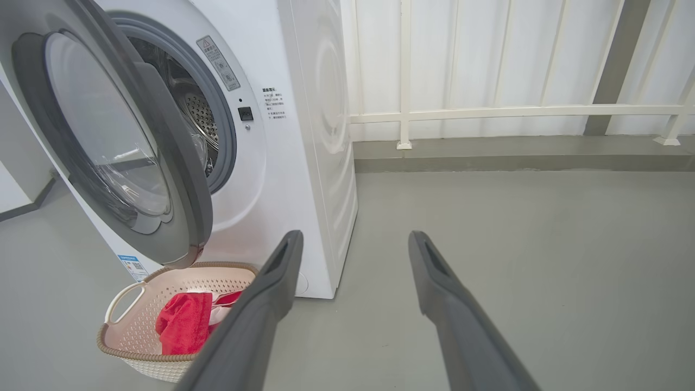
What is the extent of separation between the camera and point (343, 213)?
0.698m

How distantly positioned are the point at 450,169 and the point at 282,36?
0.934m

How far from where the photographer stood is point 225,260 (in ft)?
1.932

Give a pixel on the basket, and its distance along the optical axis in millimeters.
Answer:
[128,293], 542 millimeters

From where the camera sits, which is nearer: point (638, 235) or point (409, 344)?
point (409, 344)

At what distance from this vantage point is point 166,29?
372mm

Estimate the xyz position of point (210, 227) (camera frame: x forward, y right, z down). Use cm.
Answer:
(36.9, -19.0, 4.9)

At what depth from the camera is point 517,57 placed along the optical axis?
101.3 cm

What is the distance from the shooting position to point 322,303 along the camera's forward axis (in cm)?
61.4

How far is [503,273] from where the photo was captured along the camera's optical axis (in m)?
0.627

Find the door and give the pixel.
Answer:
[168,162]

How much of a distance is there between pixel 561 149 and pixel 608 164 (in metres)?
0.170

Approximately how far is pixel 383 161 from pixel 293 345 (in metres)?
0.791

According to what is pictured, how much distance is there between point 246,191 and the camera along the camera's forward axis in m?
0.500

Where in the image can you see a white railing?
[488, 111]

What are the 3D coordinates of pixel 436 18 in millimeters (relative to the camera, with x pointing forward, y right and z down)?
(982, 332, -645)

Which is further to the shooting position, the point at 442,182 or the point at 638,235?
the point at 442,182

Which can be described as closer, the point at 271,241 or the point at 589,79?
the point at 271,241

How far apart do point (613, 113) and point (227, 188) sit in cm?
142.8

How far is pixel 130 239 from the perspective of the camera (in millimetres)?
501
